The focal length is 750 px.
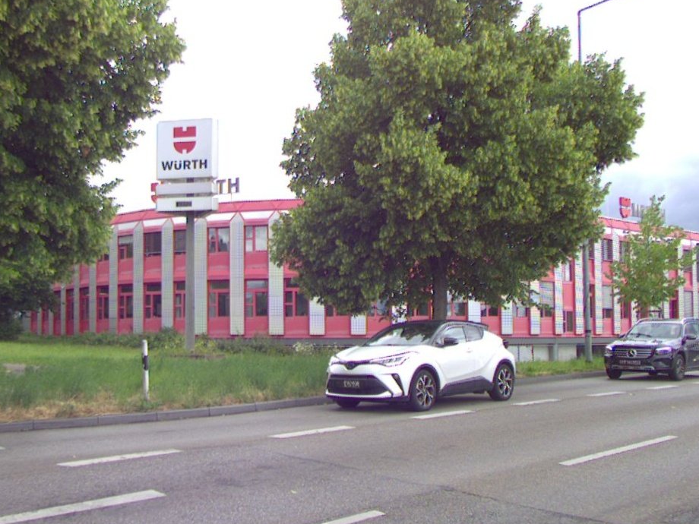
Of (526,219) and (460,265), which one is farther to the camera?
(460,265)

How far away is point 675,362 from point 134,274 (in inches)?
1160

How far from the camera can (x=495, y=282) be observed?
20.8m

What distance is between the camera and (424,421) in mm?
10935

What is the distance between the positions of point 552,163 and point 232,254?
24.4m

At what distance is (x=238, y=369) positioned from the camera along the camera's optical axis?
1442 cm

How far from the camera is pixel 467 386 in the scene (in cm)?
1377

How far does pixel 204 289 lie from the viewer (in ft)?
132

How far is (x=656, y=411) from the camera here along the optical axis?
12692 millimetres

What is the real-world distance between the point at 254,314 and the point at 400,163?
23.9 metres

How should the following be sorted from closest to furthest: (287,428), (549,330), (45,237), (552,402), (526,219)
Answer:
(287,428) < (45,237) < (552,402) < (526,219) < (549,330)

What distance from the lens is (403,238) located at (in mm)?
18033

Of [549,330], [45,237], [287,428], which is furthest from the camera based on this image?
[549,330]

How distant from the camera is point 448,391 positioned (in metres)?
13.5

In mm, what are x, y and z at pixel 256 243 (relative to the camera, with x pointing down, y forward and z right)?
(-978, 40053, -4999)

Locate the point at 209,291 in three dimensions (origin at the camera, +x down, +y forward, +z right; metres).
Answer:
(1.56, 40.33, -7.60)

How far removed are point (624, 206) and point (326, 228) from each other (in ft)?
124

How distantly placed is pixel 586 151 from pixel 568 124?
1714mm

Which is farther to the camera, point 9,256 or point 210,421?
point 9,256

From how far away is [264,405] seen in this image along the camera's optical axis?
1320 cm

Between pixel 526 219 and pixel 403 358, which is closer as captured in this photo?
pixel 403 358

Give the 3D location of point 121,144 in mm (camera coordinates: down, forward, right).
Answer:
(-1870, 12075, -3744)

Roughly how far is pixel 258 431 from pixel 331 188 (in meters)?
10.5
